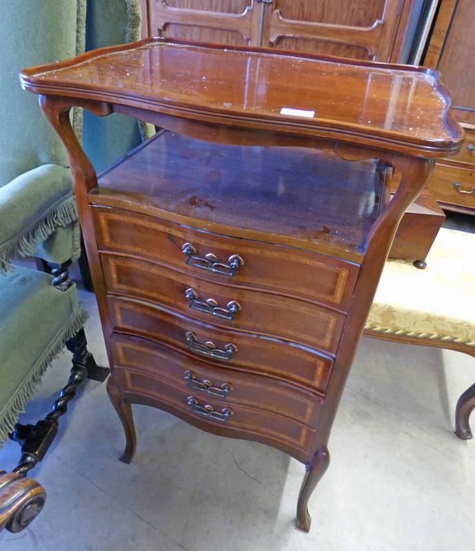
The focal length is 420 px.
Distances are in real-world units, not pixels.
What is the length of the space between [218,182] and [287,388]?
0.41 m

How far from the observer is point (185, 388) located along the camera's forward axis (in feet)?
3.00

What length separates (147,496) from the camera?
1102 millimetres

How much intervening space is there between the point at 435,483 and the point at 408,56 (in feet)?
5.78

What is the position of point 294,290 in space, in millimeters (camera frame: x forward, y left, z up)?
(681, -92, -25)

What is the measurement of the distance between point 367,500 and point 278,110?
3.38 ft

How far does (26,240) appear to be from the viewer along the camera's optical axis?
2.80 feet

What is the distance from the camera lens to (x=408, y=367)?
4.88ft

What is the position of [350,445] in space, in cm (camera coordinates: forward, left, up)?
(124, -33, -50)

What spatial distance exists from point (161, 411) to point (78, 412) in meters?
0.25

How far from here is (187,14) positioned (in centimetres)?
192

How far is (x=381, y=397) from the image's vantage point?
1.38 metres

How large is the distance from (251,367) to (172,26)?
181cm

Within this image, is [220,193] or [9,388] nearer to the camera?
[220,193]

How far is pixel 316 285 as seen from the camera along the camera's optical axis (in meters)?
0.66

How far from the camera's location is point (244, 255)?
2.16ft

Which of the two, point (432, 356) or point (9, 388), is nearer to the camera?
point (9, 388)

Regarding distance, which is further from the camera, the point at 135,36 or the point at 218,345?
the point at 135,36

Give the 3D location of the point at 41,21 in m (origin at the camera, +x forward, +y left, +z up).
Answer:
(0.89, 0.41, 0.53)

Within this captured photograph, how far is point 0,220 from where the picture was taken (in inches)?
30.6

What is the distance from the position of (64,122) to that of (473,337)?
1008 mm

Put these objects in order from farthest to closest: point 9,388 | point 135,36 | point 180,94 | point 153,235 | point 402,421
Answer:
point 402,421, point 135,36, point 9,388, point 153,235, point 180,94

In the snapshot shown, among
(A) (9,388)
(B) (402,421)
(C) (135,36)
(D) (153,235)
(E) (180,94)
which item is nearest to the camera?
(E) (180,94)
